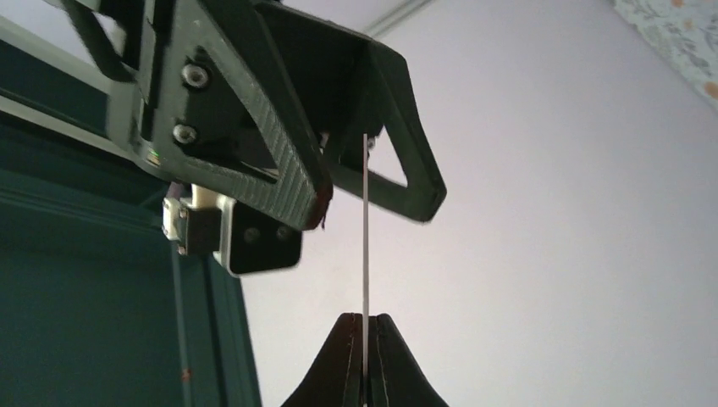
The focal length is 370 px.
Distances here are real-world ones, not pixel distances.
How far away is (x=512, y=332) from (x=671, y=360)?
7.93 inches

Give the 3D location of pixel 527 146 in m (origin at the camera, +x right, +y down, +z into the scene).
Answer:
(0.305, -0.102, 0.666)

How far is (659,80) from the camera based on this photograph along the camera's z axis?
60.1cm

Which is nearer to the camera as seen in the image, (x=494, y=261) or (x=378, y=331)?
(x=378, y=331)

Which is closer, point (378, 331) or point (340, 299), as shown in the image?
point (378, 331)

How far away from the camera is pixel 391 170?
69.8 cm

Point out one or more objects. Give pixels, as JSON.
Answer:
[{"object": "card", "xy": [366, 230]}]

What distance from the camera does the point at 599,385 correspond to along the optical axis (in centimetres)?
52.1

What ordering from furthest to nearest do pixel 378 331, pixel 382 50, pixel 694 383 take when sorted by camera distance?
pixel 694 383, pixel 382 50, pixel 378 331

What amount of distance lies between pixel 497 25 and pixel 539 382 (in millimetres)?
680

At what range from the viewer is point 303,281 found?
2.654 feet

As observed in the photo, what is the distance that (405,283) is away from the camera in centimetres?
69.4

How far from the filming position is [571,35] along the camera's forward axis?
0.690 m

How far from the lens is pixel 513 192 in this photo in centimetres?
65.3

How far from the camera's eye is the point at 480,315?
62.0cm

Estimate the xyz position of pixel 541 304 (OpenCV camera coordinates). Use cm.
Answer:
(29.0, 16.4, 58.3)

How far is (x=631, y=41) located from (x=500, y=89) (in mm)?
224

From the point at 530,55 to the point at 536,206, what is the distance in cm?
30.9
